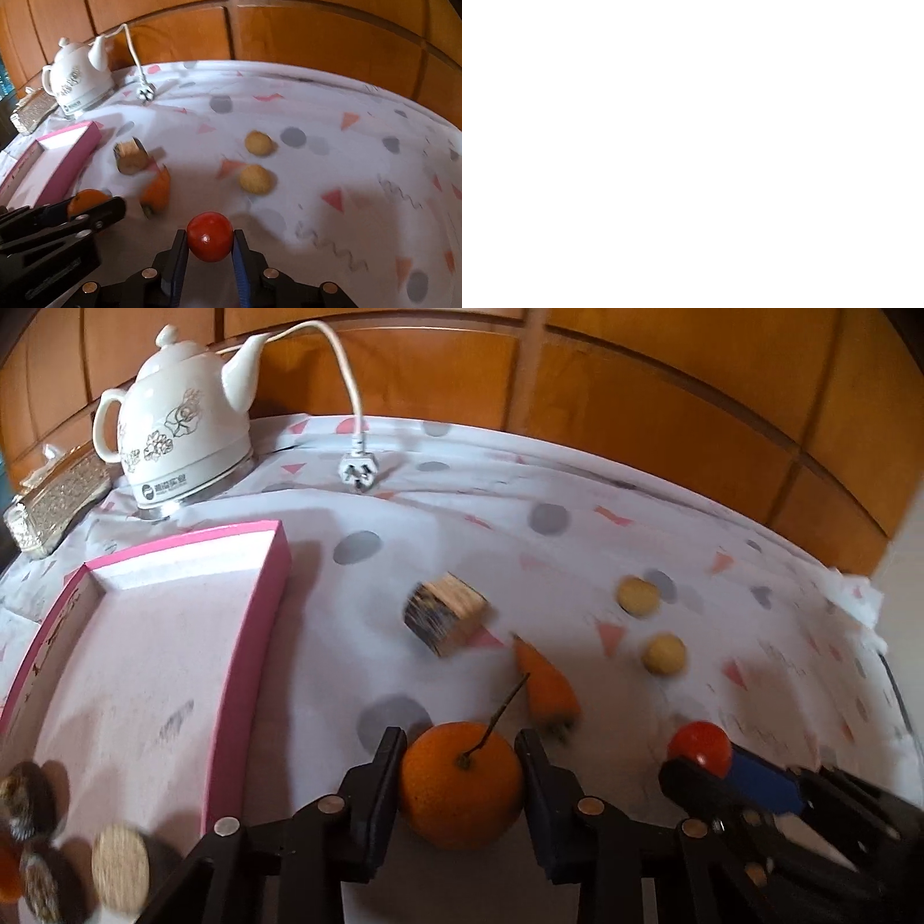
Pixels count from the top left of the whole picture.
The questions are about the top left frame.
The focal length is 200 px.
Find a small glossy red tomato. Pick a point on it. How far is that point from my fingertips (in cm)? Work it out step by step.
Where the fingertips would meet: at (210, 237), depth: about 12.9 cm
Small glossy red tomato: at (209, 236), depth: about 10.8 cm
Ahead = object depth - fingertip depth = 10.8 - 12.9 = -2.1 cm
Right of the fingertips: about -0.1 cm
Down from the fingertips: about -0.6 cm
Distance = sqrt(ahead^2 + right^2 + down^2) = sqrt((-2.1)^2 + (-0.1)^2 + (-0.6)^2) = 2.2 cm
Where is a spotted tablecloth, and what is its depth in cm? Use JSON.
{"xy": [327, 183], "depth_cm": 16.5}
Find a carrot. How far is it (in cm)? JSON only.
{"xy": [157, 194], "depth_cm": 15.9}
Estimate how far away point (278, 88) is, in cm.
28.2
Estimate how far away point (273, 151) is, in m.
0.200
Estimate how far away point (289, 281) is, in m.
0.072
